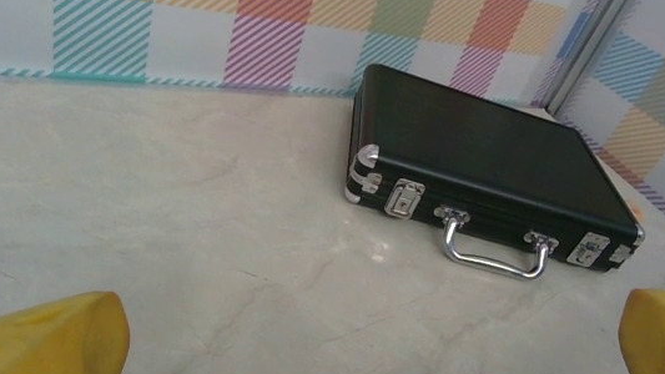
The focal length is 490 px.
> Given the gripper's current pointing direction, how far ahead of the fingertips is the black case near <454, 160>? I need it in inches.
14
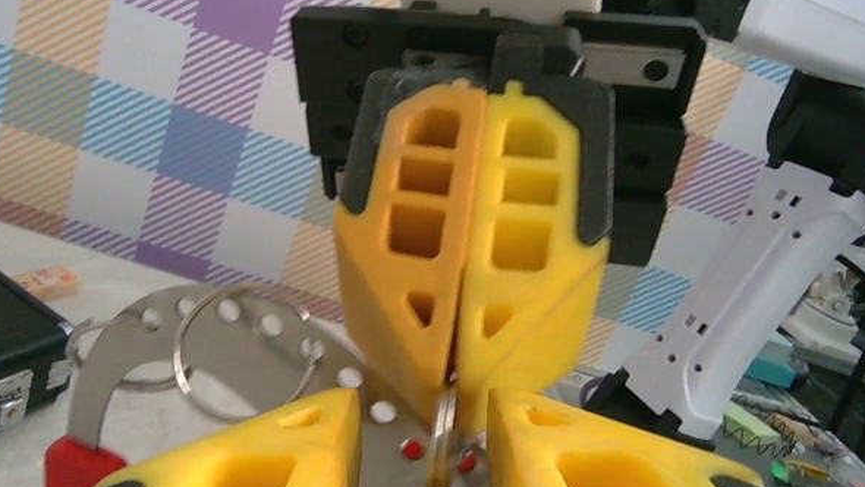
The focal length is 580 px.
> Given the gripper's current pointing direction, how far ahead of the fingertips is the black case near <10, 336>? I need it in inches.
9
